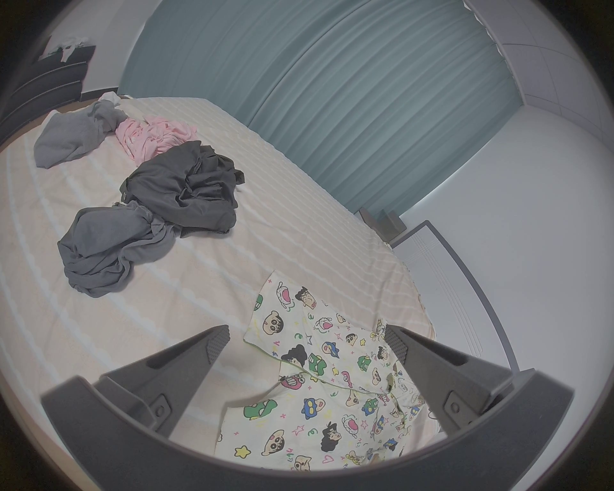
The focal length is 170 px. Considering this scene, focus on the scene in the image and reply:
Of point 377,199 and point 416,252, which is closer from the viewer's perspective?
point 416,252

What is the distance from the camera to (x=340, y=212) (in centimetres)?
106.2

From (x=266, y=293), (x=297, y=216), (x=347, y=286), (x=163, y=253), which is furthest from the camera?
(x=297, y=216)

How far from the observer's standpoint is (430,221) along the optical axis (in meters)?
1.255

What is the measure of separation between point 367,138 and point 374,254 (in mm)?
992

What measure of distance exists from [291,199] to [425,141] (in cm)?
141.2

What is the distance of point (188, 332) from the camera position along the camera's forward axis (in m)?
0.193

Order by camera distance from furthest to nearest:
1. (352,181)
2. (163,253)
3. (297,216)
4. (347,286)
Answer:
(352,181)
(297,216)
(347,286)
(163,253)

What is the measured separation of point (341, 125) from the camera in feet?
3.728

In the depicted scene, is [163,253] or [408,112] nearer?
[163,253]

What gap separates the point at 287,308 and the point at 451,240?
52.79 inches

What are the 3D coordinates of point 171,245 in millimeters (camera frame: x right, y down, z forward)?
(-240, 0, 244)

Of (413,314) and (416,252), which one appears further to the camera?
(416,252)

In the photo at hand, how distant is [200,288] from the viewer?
0.245 m

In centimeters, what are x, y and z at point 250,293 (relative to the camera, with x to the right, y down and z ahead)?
(-11.0, 9.3, 30.6)

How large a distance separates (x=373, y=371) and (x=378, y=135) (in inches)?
61.08

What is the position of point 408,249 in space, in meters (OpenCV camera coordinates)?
(0.878, 0.037, 1.283)

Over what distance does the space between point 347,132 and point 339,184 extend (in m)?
0.469

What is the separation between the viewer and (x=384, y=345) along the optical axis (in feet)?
1.520

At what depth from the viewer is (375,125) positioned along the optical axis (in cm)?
110.5

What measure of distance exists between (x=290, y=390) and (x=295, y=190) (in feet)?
2.485

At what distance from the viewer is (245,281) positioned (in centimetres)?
31.5

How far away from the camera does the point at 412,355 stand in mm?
63
